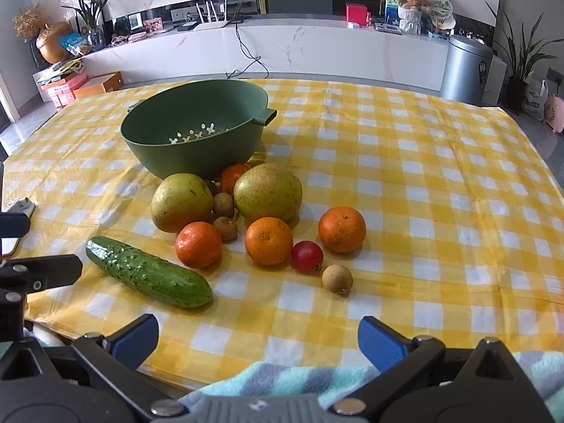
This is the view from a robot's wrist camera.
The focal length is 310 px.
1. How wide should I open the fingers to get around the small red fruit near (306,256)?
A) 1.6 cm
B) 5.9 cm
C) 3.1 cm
C) 3.1 cm
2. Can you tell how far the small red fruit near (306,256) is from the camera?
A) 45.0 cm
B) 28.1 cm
B) 28.1 cm
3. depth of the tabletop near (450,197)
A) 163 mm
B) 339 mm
B) 339 mm
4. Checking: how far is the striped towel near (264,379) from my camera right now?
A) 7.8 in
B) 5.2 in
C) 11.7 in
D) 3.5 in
A) 7.8 in
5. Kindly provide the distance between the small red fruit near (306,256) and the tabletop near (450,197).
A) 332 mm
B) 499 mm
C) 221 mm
C) 221 mm
